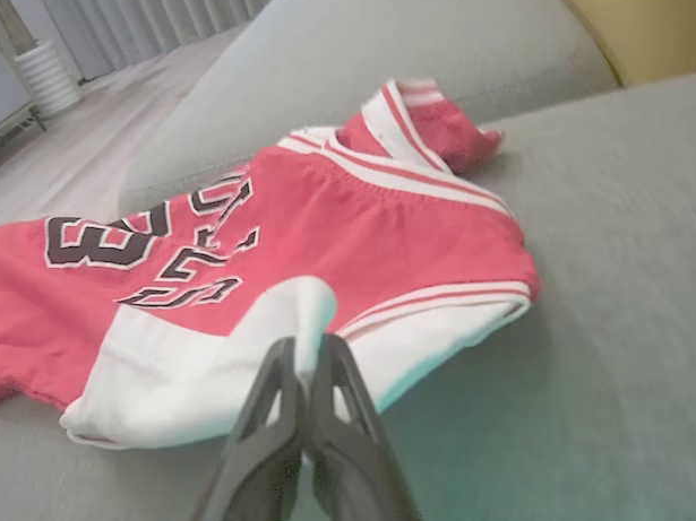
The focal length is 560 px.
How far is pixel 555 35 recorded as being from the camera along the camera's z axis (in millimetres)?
586

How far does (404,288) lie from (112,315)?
0.142 m

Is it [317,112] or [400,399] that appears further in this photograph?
[317,112]

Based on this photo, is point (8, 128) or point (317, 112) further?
point (8, 128)

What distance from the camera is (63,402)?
23.1 cm

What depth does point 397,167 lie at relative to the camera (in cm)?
25.4

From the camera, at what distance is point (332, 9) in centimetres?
90.2

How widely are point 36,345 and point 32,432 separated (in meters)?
0.049

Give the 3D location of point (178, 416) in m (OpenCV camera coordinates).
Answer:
(-0.049, 0.045, 0.154)

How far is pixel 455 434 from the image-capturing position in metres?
0.174

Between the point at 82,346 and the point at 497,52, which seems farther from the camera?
the point at 497,52

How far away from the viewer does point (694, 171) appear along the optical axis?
0.824 feet

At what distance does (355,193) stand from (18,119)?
322.5 centimetres

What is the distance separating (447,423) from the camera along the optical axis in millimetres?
178

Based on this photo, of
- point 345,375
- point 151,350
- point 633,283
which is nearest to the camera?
point 345,375

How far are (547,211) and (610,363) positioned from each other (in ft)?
0.307

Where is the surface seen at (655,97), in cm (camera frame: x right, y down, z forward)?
(16.8, -8.9, 32.6)

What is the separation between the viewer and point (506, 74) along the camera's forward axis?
0.549 m

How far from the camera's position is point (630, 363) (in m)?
0.177

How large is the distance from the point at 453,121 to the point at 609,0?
373mm

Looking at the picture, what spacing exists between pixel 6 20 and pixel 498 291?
3.795 m

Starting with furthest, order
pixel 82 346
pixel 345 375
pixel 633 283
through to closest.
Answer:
pixel 82 346 > pixel 633 283 > pixel 345 375

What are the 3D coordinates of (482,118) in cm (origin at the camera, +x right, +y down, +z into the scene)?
(12.3, -13.1, 54.1)
